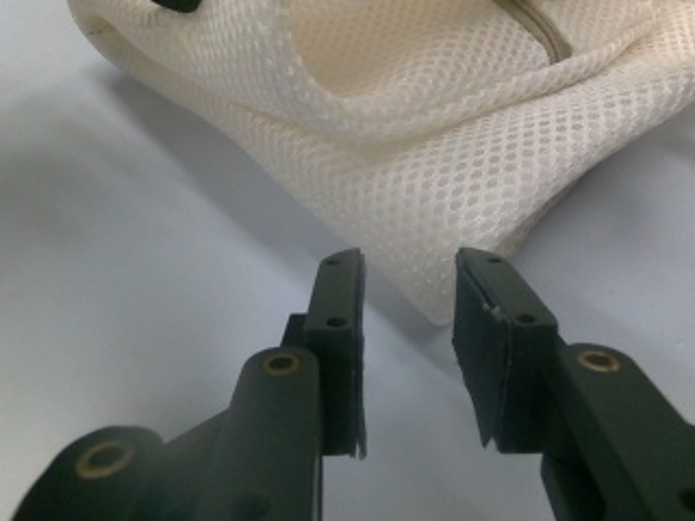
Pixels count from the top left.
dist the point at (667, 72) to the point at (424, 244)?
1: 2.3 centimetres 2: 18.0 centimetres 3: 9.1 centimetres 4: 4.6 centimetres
3: 9.1 centimetres
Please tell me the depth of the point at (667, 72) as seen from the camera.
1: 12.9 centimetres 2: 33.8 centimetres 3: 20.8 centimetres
1: 12.9 centimetres
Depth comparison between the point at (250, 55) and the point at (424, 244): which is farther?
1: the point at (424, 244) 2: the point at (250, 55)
2: the point at (250, 55)
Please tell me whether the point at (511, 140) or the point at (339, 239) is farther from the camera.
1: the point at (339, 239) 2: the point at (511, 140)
1: the point at (339, 239)
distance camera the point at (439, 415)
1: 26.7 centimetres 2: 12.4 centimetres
2: 12.4 centimetres
